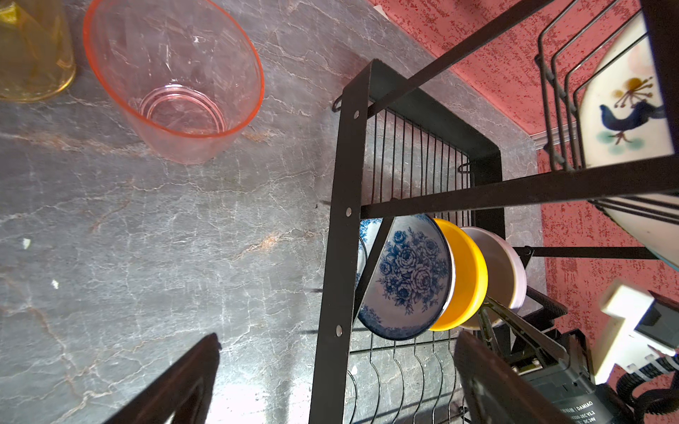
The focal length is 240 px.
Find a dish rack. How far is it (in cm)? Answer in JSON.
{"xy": [416, 162], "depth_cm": 37.0}
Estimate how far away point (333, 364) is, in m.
0.197
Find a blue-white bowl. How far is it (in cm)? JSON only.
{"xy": [408, 293], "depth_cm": 23.7}
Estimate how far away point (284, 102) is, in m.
0.263
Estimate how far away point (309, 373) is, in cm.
24.2
